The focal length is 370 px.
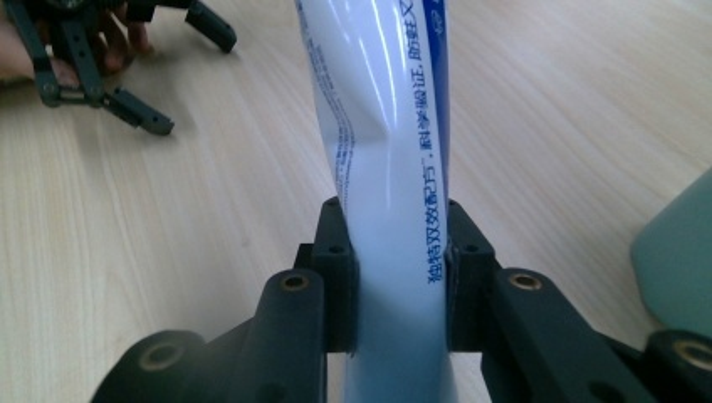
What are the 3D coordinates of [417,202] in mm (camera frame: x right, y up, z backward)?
(12, 0, -72)

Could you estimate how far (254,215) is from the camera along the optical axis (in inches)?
8.94

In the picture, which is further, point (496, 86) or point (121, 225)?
point (496, 86)

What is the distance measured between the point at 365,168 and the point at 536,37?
0.273 meters

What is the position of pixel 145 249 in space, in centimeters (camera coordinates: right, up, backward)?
(-12.8, -3.0, -22.1)

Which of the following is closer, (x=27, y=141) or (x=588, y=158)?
(x=588, y=158)

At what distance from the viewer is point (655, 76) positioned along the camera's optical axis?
9.82 inches

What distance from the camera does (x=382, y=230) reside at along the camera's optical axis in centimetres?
7.3

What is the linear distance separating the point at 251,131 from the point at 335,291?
0.210 metres

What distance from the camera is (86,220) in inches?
9.32

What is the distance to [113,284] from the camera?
8.34 inches

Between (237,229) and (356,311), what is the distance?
0.164 m

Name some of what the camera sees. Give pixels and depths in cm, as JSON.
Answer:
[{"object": "mug", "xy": [680, 252], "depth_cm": 15.3}, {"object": "tube", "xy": [387, 125], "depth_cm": 7.0}]

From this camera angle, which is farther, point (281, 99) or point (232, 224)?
point (281, 99)

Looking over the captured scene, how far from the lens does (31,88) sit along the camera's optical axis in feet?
0.998

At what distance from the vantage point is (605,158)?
223 mm

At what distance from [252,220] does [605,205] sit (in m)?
0.208

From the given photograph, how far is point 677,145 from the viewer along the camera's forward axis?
8.77 inches
